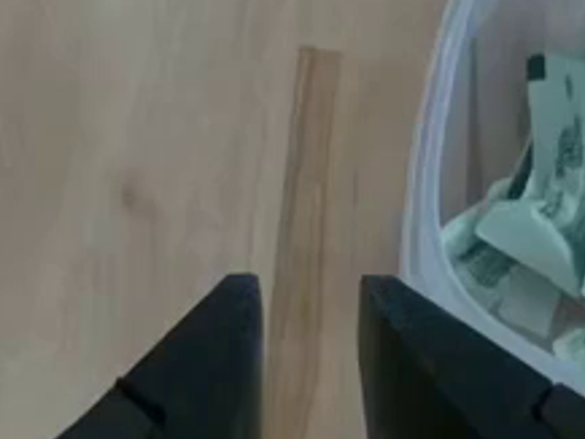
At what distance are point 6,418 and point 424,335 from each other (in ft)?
0.385

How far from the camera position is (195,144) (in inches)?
8.12

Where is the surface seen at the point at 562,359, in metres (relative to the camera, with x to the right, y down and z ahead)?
(0.057, 0.030, 0.194)

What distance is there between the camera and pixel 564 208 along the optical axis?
18.8 centimetres

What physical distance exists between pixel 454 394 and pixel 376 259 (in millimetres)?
127

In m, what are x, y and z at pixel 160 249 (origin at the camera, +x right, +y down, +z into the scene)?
(-0.030, 0.006, 0.196)

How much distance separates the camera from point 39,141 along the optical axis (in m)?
0.200

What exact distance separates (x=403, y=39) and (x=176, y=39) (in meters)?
0.058

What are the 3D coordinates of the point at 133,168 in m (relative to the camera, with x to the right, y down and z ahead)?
(-0.037, -0.012, 0.201)

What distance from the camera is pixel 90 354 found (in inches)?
7.29

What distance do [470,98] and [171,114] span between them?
2.94 inches

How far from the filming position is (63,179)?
0.649 ft

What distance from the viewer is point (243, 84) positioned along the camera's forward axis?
0.702ft

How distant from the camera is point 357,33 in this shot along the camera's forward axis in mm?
224

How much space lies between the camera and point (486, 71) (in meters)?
0.225

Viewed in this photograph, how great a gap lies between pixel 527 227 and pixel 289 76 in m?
0.068

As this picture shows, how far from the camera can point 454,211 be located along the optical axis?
0.210 meters
